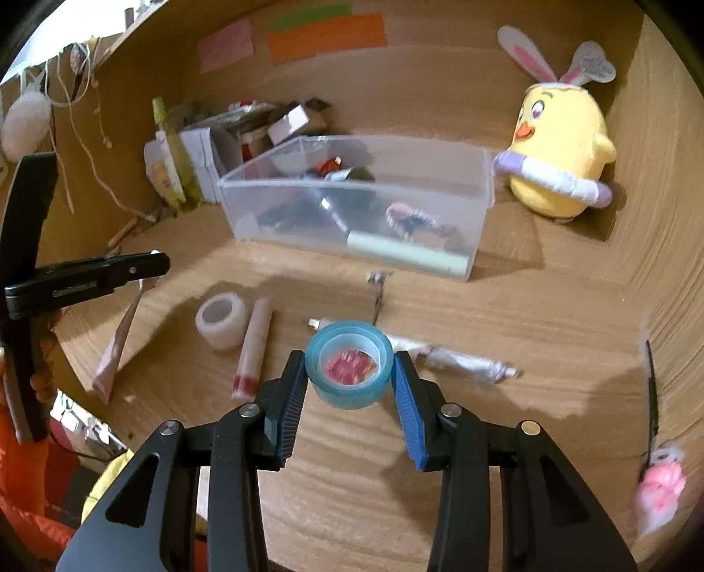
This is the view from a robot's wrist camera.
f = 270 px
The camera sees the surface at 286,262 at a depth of 0.253 meters.
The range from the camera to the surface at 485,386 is 0.141 meters.
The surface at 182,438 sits 0.061 meters from the camera.
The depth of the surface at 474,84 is 0.278 meters.
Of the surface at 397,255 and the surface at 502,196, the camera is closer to the surface at 397,255.
